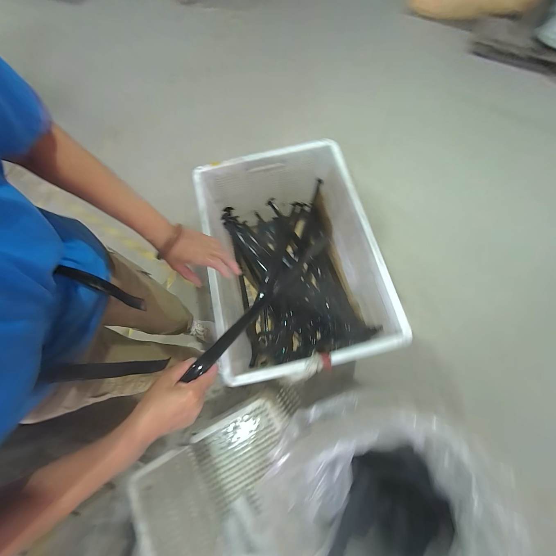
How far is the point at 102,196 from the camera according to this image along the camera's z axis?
38.5 cm

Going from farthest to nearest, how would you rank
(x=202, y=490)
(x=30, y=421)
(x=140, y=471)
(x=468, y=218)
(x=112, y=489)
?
(x=468, y=218) → (x=202, y=490) → (x=112, y=489) → (x=140, y=471) → (x=30, y=421)

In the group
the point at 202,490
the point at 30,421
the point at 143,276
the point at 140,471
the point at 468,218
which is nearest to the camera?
the point at 30,421

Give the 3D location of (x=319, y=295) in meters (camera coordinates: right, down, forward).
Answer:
(0.204, 0.085, 1.179)

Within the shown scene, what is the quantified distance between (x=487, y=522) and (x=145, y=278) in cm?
95.3

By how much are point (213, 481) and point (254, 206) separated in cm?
128.3

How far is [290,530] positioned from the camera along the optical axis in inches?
22.17

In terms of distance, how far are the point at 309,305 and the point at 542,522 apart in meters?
1.474

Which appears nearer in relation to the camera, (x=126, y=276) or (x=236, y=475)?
(x=126, y=276)

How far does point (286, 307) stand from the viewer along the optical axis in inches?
47.67

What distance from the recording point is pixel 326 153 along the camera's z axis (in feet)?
3.156

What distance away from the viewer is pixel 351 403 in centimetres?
61.0

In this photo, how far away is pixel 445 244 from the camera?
1609mm

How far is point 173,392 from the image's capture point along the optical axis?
13.40 inches

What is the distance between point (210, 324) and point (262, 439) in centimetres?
58.6

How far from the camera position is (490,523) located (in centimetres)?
49.9

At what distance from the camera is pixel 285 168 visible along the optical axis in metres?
1.009

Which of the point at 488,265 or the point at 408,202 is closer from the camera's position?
the point at 488,265

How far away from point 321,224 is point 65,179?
104.9 cm

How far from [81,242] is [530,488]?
2.130 metres

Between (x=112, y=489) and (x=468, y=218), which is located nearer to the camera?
(x=112, y=489)

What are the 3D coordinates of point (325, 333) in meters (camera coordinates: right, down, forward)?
(0.219, 0.259, 1.116)

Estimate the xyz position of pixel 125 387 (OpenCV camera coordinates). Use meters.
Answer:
(-0.384, 0.276, 0.605)
